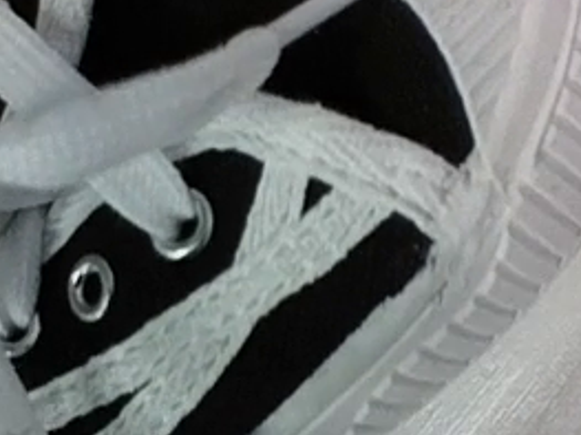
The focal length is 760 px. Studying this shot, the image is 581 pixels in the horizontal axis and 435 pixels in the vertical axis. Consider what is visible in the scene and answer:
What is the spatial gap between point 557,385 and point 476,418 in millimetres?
14

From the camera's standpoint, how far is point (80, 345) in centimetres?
9.1

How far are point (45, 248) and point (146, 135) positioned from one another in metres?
0.020

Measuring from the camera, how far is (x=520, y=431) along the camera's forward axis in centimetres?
10.9

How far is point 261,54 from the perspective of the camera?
0.086 metres

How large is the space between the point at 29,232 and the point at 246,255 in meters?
0.028

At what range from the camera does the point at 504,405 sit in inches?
4.35

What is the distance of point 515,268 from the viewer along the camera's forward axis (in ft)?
0.336

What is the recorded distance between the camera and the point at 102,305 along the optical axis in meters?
0.091

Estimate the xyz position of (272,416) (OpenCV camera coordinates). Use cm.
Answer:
(-0.2, 2.4, 8.9)

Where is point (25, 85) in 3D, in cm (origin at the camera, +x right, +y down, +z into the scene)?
(-3.3, -1.7, 9.1)

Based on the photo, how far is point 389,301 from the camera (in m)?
0.090

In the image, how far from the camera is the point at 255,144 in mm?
88

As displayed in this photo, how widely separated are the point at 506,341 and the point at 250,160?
0.050m

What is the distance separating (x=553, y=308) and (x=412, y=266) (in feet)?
0.105

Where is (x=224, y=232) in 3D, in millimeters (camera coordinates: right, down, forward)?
(-8, 2, 89)

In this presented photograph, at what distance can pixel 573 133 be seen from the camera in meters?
0.100
